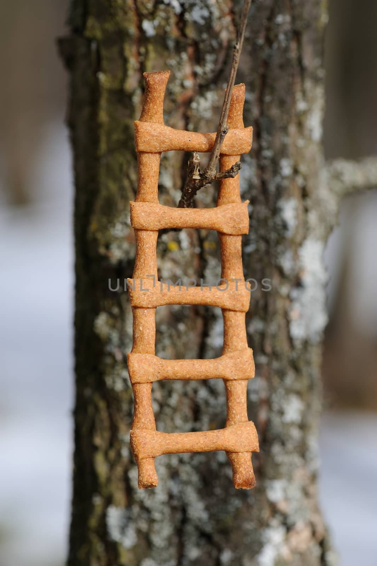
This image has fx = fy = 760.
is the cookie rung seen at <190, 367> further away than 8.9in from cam yes
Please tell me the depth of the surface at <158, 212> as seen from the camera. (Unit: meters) 0.337
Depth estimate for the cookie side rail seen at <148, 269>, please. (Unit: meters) 0.337
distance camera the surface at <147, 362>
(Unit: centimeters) 33.5
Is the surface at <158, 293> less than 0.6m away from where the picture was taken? yes
